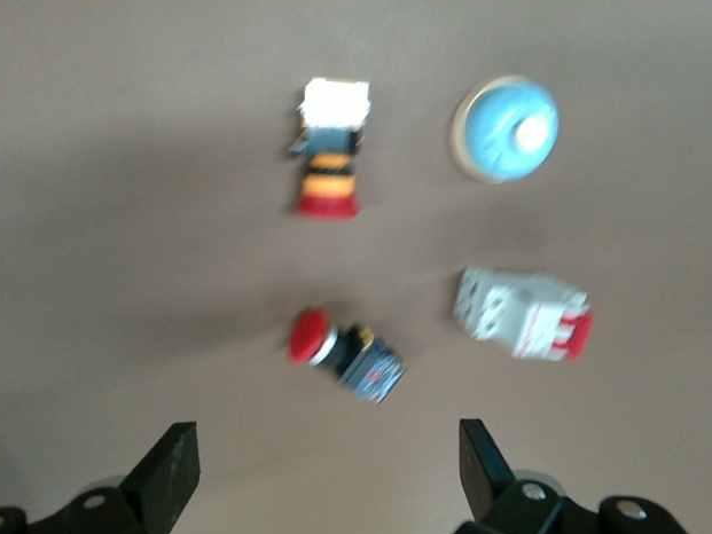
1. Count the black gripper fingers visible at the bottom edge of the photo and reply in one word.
Two
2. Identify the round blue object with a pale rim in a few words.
A round, domed push button or light
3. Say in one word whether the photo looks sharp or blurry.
Blurry
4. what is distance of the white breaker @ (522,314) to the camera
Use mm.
Its depth is about 284 mm.
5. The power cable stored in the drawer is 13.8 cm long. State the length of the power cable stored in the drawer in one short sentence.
The power cable is 13.8 cm long.
